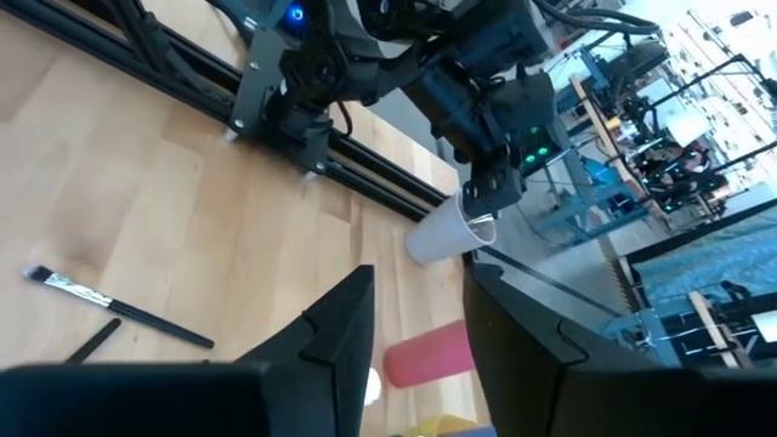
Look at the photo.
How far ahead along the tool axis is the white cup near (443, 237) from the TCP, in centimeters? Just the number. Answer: 39.0
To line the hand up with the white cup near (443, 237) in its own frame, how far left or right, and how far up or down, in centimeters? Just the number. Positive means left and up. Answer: [-6.5, -15.7]
